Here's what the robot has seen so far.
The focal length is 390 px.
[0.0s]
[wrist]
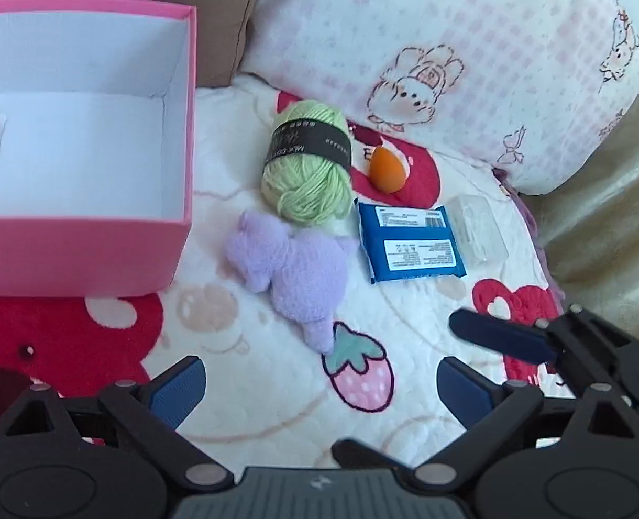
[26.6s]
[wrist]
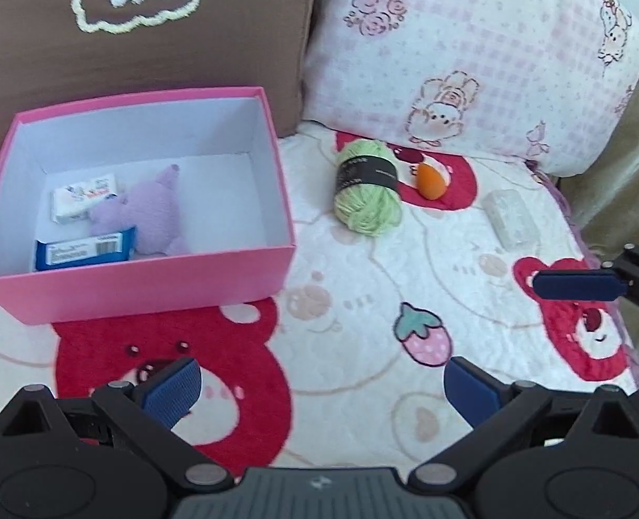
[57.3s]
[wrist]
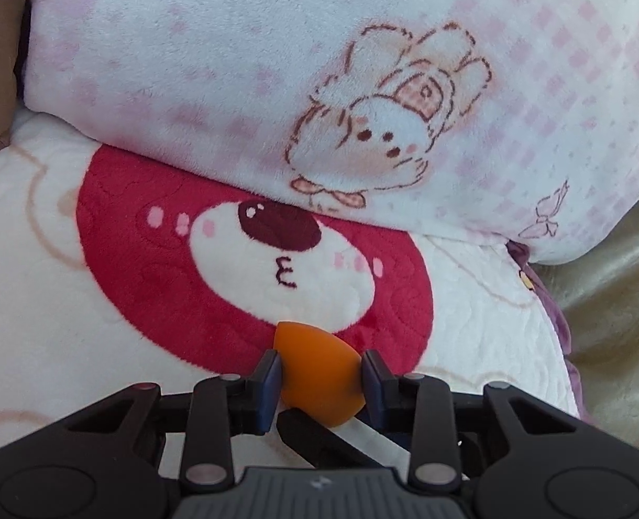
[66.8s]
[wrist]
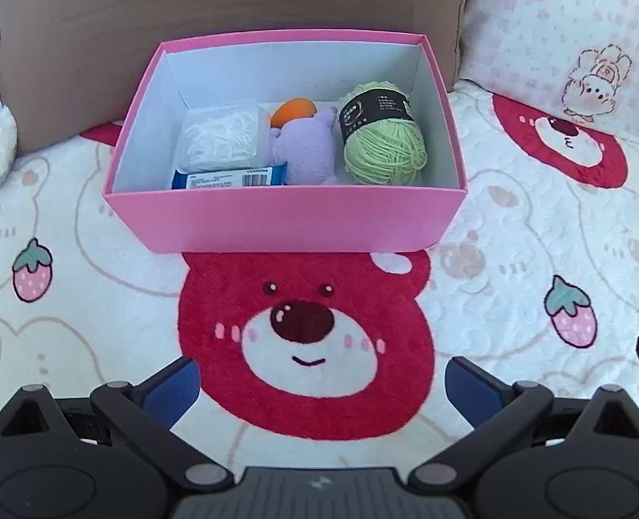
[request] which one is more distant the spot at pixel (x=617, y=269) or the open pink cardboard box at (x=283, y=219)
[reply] The spot at pixel (x=617, y=269)
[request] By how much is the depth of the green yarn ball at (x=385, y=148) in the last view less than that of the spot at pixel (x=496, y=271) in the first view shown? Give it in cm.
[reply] 13 centimetres
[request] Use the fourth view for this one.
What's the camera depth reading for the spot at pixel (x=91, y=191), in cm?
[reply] About 39 centimetres
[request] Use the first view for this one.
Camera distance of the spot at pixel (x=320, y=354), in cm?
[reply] About 30 centimetres
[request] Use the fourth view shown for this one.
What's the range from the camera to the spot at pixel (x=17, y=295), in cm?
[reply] About 34 centimetres
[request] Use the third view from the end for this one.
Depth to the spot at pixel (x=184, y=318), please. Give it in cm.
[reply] About 36 centimetres
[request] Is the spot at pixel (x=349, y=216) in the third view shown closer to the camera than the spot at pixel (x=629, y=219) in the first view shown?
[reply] Yes
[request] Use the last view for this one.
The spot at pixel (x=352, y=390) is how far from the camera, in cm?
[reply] About 31 centimetres
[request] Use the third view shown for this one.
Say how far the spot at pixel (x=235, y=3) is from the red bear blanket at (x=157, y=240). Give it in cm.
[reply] About 11 centimetres
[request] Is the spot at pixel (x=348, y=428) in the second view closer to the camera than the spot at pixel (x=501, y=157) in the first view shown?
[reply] Yes
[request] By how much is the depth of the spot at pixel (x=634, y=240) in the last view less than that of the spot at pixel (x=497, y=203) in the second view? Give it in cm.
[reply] 15 centimetres
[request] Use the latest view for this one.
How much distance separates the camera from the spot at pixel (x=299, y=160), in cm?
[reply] About 37 centimetres
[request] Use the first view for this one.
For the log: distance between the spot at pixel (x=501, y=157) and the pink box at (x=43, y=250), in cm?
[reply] About 59 centimetres
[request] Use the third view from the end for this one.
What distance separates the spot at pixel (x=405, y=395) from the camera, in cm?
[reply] About 37 centimetres
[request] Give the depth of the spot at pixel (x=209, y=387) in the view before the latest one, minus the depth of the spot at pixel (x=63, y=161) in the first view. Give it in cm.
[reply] -17 centimetres
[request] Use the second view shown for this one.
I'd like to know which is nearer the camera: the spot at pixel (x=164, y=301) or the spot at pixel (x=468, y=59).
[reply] The spot at pixel (x=164, y=301)
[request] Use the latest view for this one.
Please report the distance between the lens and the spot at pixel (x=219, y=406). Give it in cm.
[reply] About 30 centimetres
